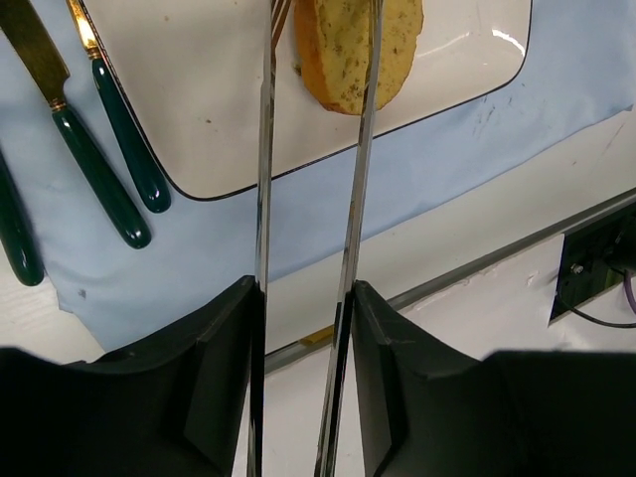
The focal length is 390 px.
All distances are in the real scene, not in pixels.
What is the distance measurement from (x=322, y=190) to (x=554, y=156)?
23.7cm

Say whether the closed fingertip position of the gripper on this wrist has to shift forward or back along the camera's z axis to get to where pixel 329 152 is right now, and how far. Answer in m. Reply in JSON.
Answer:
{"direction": "forward", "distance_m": 0.079}

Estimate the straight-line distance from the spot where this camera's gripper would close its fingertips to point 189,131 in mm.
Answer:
111

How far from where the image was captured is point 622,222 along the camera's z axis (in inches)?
16.89

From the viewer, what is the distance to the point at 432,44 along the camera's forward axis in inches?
9.46

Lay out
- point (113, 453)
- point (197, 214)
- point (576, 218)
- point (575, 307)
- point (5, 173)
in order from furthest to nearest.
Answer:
1. point (575, 307)
2. point (576, 218)
3. point (197, 214)
4. point (5, 173)
5. point (113, 453)

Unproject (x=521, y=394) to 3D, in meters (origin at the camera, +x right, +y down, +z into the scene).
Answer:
(0.017, 0.013, 0.033)

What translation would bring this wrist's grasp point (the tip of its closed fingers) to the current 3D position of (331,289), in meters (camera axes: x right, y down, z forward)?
(0.016, 0.020, 0.155)

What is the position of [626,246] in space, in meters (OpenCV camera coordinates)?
(0.340, 0.005, 0.426)

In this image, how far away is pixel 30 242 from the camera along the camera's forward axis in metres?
0.202

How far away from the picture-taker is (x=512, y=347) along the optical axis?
44.3 cm

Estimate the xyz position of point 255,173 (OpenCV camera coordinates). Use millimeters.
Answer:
(-35, -39, 219)

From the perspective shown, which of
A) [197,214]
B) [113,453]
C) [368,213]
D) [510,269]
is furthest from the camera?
[510,269]

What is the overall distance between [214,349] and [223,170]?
0.142 meters

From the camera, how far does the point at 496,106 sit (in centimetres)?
29.9

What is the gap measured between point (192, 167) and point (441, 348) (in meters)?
0.166

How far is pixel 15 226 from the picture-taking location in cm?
19.5

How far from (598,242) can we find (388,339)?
449 mm

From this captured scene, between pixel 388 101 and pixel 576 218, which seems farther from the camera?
pixel 576 218

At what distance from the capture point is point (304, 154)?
22.6 centimetres

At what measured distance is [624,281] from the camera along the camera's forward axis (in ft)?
1.627

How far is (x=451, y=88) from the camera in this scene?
0.250 m

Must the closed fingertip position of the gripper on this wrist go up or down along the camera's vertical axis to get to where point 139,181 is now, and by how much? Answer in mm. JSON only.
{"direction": "up", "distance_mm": 50}

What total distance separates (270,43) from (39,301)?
0.194 m

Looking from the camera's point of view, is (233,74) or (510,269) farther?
(510,269)

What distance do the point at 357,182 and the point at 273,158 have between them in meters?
0.067
